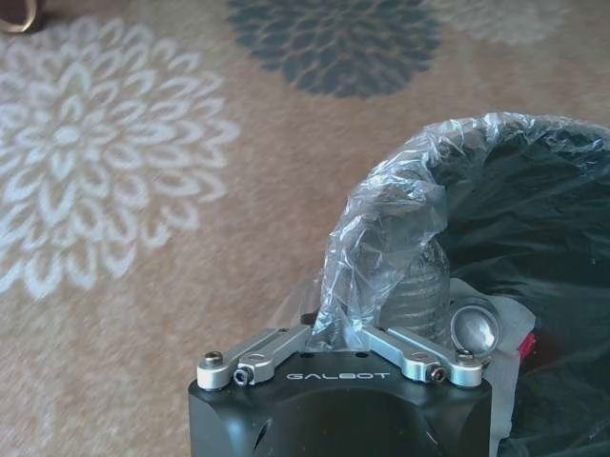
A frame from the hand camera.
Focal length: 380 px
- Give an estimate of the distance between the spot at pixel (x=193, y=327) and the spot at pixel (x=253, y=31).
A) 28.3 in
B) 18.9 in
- B) 18.9 in
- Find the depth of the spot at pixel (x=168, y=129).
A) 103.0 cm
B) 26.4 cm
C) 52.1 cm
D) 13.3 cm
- C) 52.1 cm
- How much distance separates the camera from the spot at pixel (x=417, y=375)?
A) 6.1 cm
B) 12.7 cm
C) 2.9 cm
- B) 12.7 cm
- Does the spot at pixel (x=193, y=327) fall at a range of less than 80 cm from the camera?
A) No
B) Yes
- B) Yes
